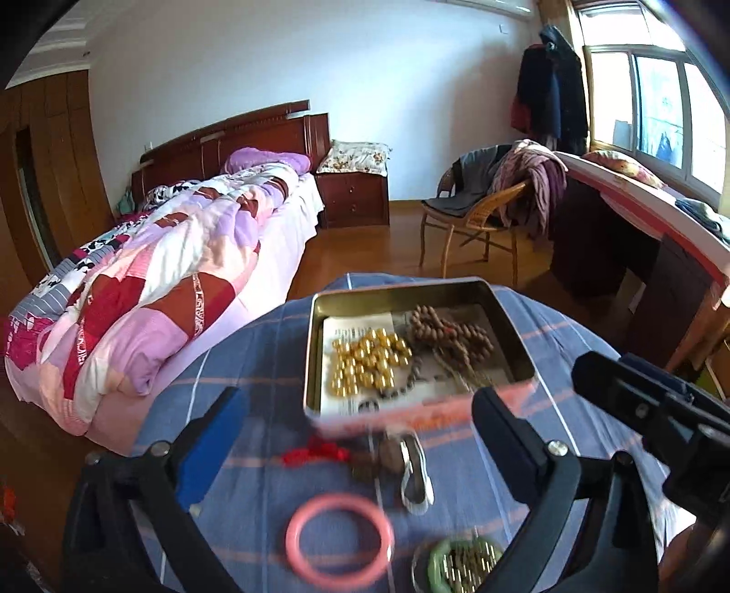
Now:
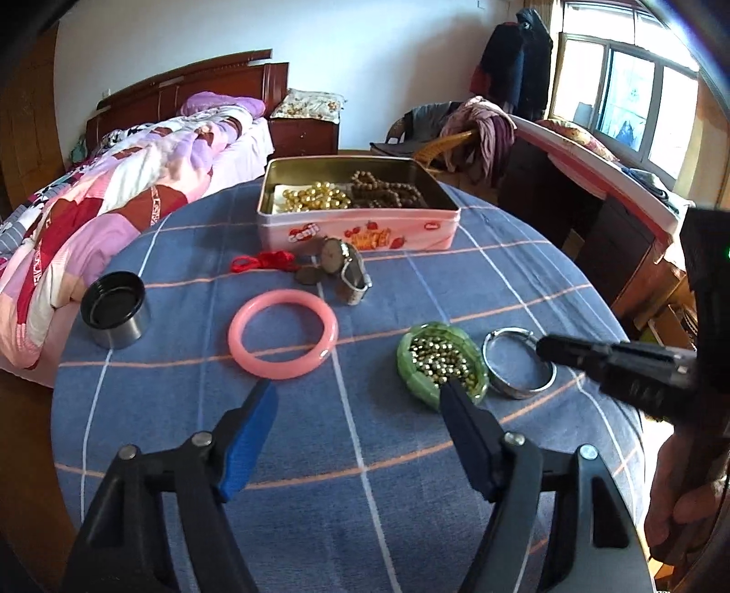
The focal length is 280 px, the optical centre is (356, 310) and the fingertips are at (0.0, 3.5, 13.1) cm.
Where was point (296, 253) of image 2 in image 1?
[351, 440]
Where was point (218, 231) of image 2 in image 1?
[264, 390]
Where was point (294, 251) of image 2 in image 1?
[349, 439]
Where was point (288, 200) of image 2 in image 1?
[339, 356]
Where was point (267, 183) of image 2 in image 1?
[315, 316]
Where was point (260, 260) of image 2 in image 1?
[311, 451]
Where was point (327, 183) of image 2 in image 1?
[383, 329]
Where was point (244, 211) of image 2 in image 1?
[290, 359]
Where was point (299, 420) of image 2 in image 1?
out of view
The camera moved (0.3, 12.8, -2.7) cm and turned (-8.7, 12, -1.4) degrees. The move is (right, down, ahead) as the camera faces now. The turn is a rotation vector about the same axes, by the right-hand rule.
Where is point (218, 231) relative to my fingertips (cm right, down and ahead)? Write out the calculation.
In image 1: (264, 390)
Lens distortion: too large to triangulate
Depth ~ 27.4 cm
Right of the camera ~ -15.2 cm
Down from the camera ~ -8.8 cm
Offset = (right, down, depth) - fingertips = (-15.2, -8.8, 27.4) - (0.0, 3.5, 13.1) = (-15.2, -12.3, 14.3) cm
Between the fingers? no
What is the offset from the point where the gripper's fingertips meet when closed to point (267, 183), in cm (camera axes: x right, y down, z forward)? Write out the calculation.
In image 1: (315, 316)
Lens distortion: too large to triangulate
Depth ~ 28.7 cm
Right of the camera ~ -10.2 cm
Down from the camera ~ -14.7 cm
Offset = (right, down, depth) - fingertips = (-10.2, -14.7, 28.7) - (0.0, 3.5, 13.1) = (-10.2, -18.2, 15.6) cm
Between the fingers? no
